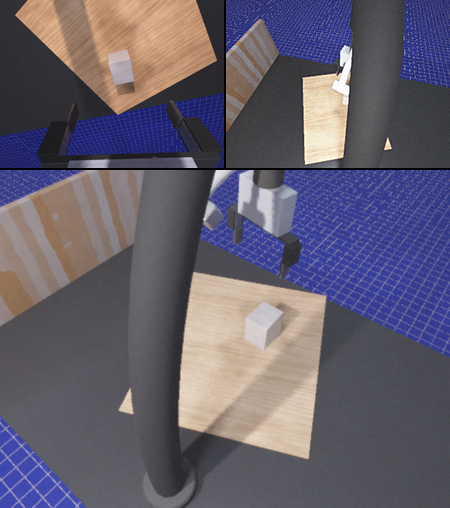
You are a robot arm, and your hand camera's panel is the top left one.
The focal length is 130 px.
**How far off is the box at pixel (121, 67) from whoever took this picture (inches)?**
13.0 inches

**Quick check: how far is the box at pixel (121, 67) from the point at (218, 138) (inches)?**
82.5 inches

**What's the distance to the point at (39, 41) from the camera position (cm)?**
36.5 centimeters

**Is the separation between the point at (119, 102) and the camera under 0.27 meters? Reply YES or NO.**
NO

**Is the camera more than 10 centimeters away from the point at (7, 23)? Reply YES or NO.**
YES

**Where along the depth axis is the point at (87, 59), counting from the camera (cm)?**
39.3 centimeters

